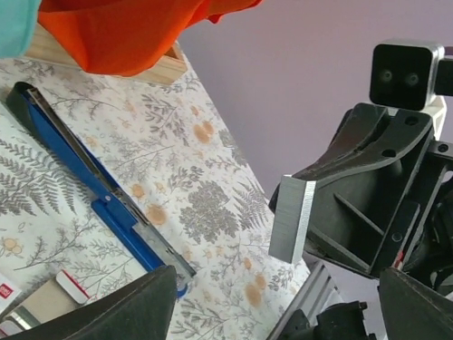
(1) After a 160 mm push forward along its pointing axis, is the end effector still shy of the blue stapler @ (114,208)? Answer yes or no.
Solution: Yes.
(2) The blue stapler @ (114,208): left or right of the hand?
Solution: Looks like left.
